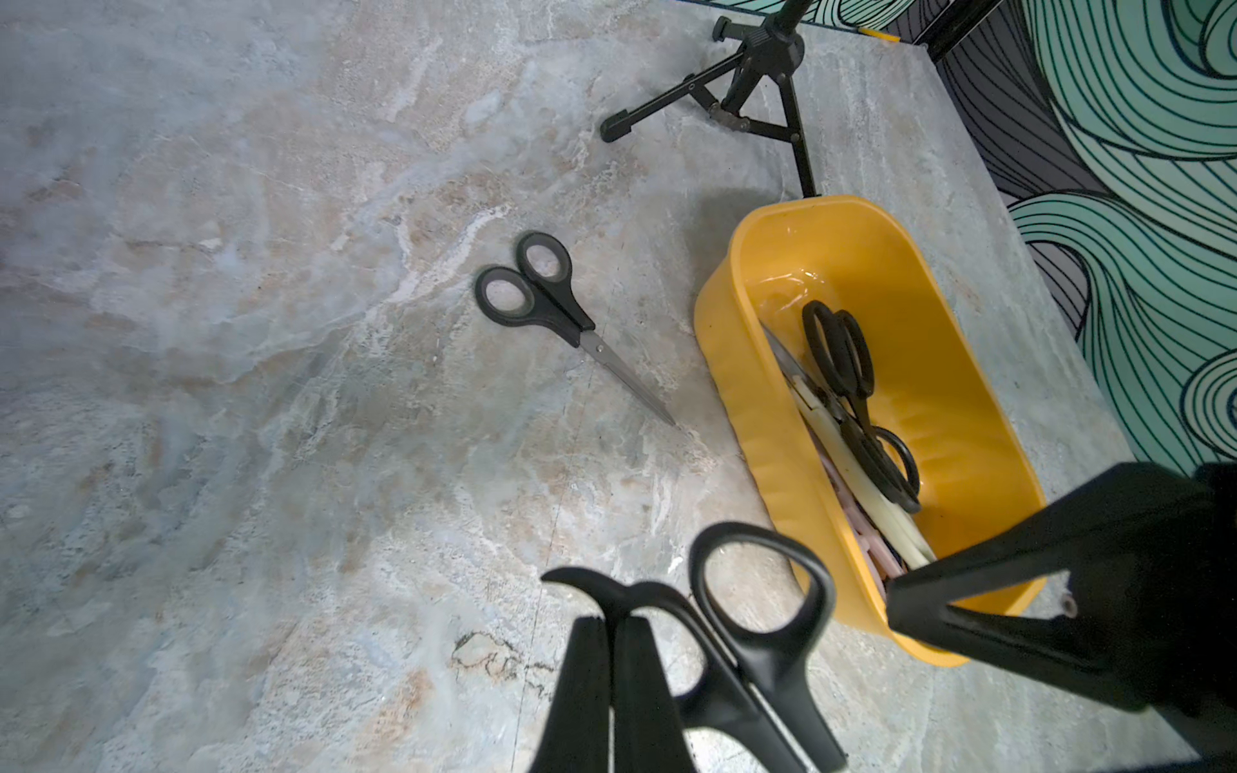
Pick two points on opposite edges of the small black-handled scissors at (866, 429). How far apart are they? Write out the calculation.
True span ≈ 13.7 cm
Opposite edges: (814, 300), (897, 504)
Apparent span = √((897 - 814)² + (504 - 300)²) = 220 px
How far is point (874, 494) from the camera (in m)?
0.231
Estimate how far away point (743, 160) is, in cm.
36.1
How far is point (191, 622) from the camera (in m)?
0.169
